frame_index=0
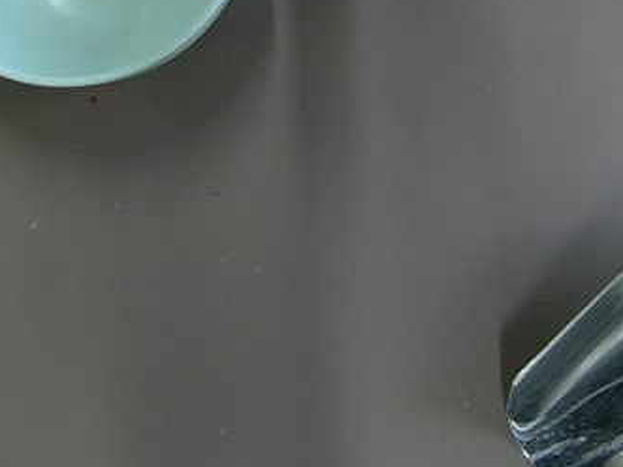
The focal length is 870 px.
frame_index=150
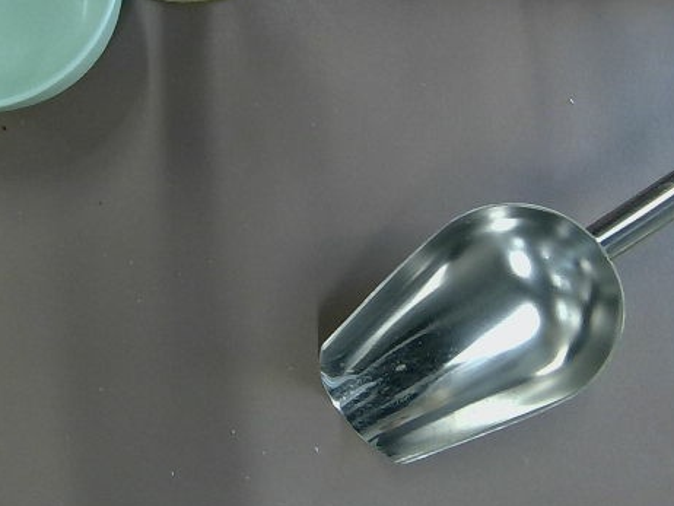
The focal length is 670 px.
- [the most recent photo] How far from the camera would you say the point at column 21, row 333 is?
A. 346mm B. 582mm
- A
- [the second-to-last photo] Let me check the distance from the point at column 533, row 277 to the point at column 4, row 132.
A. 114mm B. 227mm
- B
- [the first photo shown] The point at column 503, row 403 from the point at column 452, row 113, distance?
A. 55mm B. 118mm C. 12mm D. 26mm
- B
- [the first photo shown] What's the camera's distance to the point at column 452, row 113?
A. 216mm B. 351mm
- B
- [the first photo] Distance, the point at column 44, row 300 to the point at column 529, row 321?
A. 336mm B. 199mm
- B
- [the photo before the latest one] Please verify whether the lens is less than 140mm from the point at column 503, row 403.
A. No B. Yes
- A
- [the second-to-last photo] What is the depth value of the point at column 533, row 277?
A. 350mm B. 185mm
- A
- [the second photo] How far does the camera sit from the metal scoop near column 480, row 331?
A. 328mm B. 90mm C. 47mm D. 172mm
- A
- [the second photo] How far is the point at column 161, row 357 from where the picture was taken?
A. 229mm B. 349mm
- B
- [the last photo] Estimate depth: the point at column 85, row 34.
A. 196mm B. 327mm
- B
